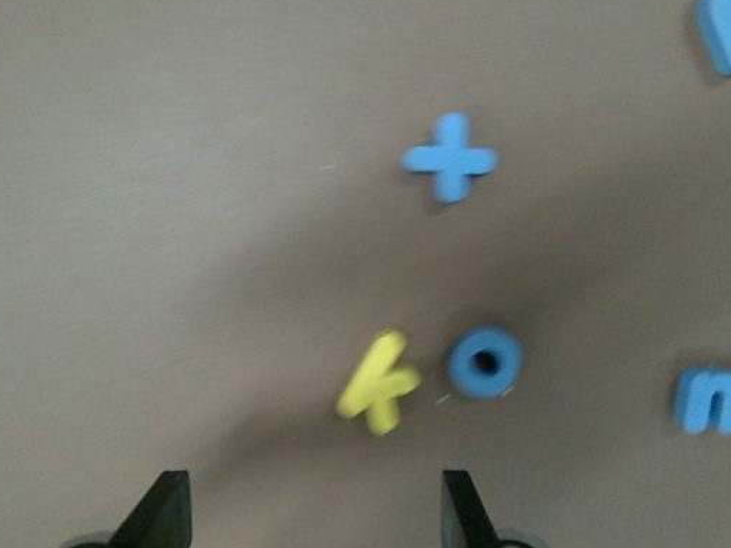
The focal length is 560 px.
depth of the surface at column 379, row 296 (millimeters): 205
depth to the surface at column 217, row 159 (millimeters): 194
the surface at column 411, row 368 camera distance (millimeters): 209
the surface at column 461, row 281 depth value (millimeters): 207
